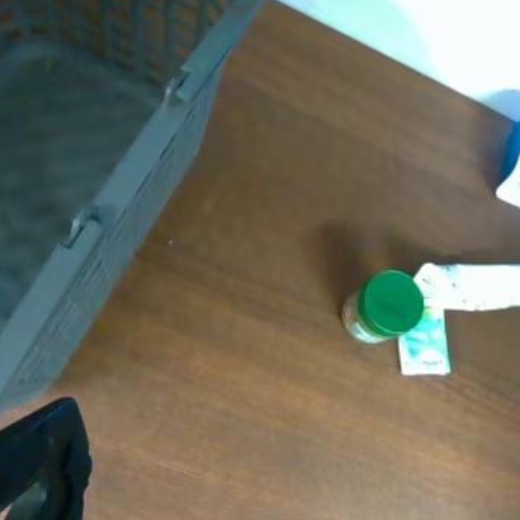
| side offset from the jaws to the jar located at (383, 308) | right: 5.3 cm |
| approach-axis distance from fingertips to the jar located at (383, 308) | 35.3 cm |
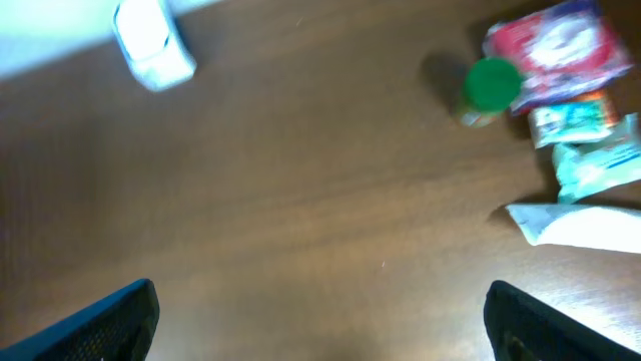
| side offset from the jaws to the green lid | right: 22.1 cm |
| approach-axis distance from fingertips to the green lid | 35.2 cm |
